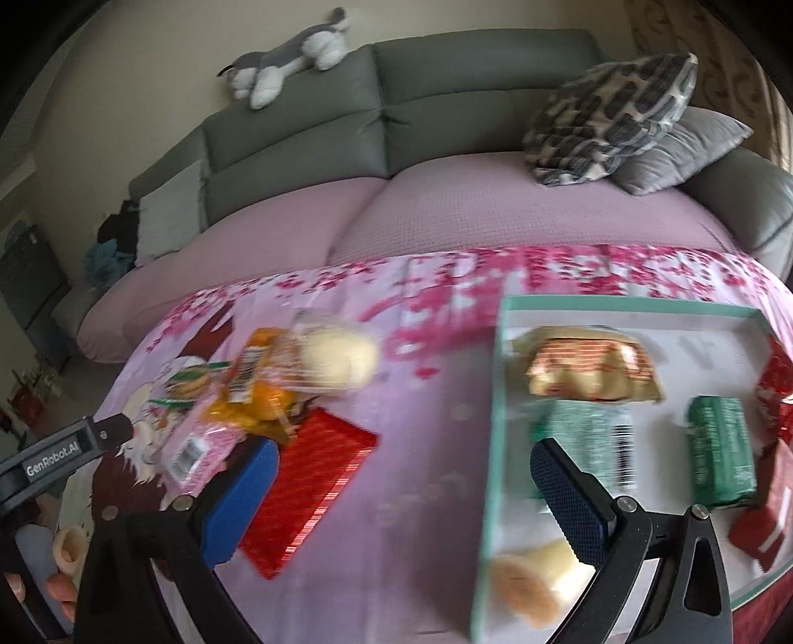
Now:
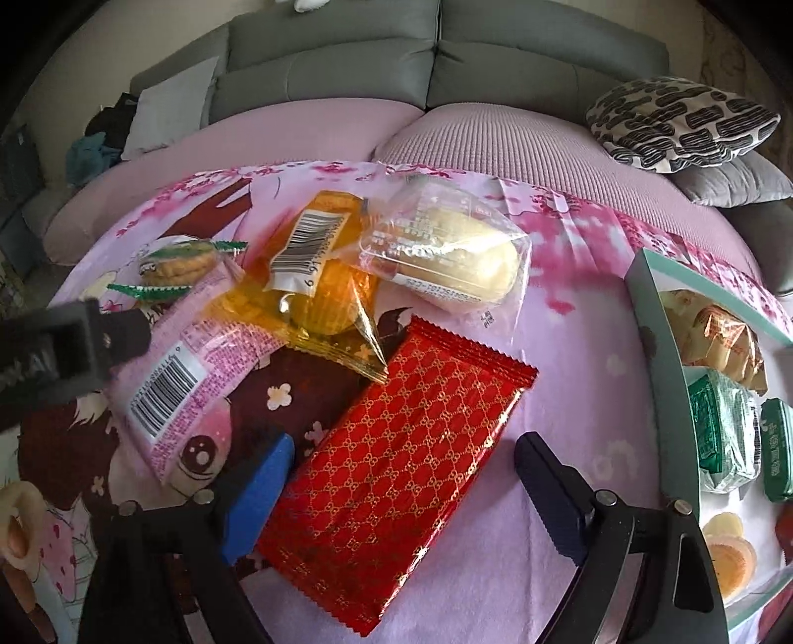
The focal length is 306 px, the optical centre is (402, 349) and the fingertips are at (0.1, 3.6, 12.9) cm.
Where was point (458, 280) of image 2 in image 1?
[320, 382]
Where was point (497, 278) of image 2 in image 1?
[348, 374]
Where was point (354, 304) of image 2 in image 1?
[272, 404]
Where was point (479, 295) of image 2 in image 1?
[340, 386]
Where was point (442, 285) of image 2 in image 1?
[313, 387]
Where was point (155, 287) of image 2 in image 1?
[177, 400]
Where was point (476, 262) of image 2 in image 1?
[327, 369]
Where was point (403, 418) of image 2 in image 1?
[294, 467]
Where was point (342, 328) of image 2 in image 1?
[274, 417]
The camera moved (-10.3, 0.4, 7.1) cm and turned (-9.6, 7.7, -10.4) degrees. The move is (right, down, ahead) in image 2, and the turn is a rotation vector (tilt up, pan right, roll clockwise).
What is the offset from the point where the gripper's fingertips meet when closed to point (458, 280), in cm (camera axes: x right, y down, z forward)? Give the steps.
Same point in image 1: (320, 382)
Lens distortion: small
Without the rotation = (320, 382) rotated by (9.6, -7.7, 10.4) degrees = (274, 311)
Shift in x = 274 - 458 = -184 px
Pixels from centre = 274 - 402 = -128 px
Depth = (focal length * move right - pixels from centre * move ahead) / shift = (306 * (-10.3) - (-128) * 7.1) / (-184) = (-3151.8 - (-908.8)) / (-184) = -2243 / (-184) = 12.2 cm
Right of the camera ≈ 2.3 cm
Down from the camera ≈ -2.9 cm
Offset = (right, down, depth) - fingertips = (2.3, -2.9, 12.2) - (0.1, 3.6, 12.9) = (2.2, -6.5, -0.7) cm
Between the fingers? no
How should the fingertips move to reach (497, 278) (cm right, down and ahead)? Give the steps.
Same point in image 1: (348, 374)
Lens distortion: small
Without the rotation = (348, 374) rotated by (9.6, -7.7, 10.4) degrees = (305, 308)
Shift in x = 305 - 497 = -192 px
Pixels from centre = 305 - 402 = -97 px
Depth = (focal length * move right - pixels from centre * move ahead) / shift = (306 * (-10.3) - (-97) * 7.1) / (-192) = (-3151.8 - (-688.7)) / (-192) = -2463.1 / (-192) = 12.8 cm
Right of the camera ≈ 4.2 cm
Down from the camera ≈ -3.2 cm
Offset = (right, down, depth) - fingertips = (4.2, -3.2, 12.8) - (0.1, 3.6, 12.9) = (4.1, -6.8, -0.1) cm
Between the fingers? no
